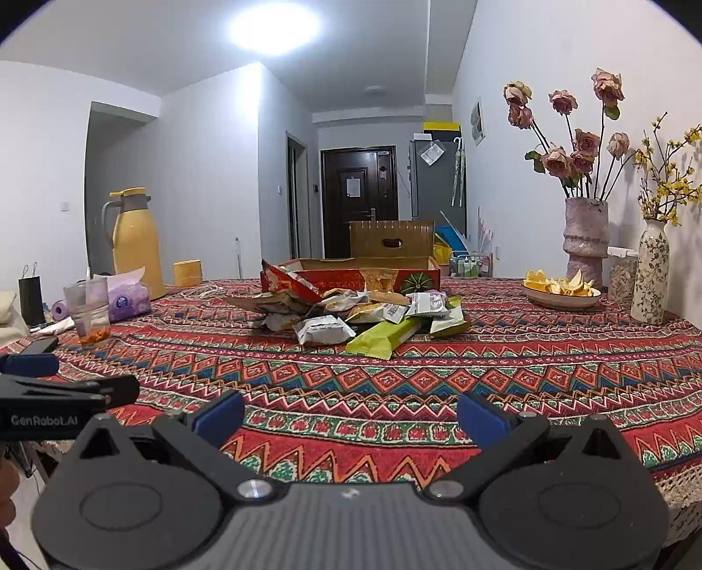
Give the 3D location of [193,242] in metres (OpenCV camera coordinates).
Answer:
(-1.686, -0.783, 3.102)

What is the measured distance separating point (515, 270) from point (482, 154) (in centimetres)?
113.8

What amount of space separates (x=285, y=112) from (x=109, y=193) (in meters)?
2.503

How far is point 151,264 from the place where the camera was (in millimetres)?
738

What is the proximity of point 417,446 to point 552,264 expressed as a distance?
4.075 feet

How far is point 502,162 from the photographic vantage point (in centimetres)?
168.7

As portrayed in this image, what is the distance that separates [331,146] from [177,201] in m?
2.712

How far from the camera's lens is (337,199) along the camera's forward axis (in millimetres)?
4911

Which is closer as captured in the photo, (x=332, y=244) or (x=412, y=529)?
(x=412, y=529)

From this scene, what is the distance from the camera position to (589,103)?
62.5 cm

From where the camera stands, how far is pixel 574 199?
0.633 meters

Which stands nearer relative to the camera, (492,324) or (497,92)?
(492,324)

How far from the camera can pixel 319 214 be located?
4.880m

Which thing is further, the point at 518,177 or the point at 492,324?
the point at 518,177

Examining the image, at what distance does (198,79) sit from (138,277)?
3452 millimetres

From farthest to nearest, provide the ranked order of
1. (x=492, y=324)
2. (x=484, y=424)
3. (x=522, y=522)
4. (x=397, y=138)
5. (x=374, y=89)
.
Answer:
1. (x=397, y=138)
2. (x=374, y=89)
3. (x=492, y=324)
4. (x=484, y=424)
5. (x=522, y=522)

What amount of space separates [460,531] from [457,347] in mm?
363

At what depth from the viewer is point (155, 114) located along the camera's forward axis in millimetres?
2728

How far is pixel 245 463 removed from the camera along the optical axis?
196mm

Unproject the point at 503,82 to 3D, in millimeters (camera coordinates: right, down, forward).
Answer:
(863, -1343, 1362)

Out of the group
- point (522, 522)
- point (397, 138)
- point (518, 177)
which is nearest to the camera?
point (522, 522)

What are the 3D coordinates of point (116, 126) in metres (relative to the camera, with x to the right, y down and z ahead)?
(-3.068, -2.473, 2.848)

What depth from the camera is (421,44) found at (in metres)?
2.290
